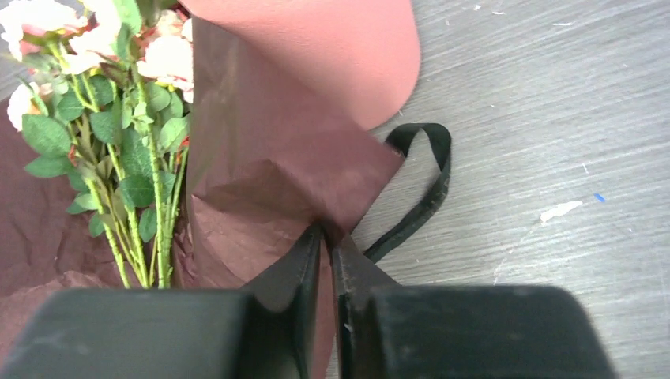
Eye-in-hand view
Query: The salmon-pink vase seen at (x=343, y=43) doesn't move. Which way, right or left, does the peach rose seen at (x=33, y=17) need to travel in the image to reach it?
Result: right
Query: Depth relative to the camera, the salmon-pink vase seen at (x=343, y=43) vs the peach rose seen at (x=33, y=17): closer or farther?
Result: closer
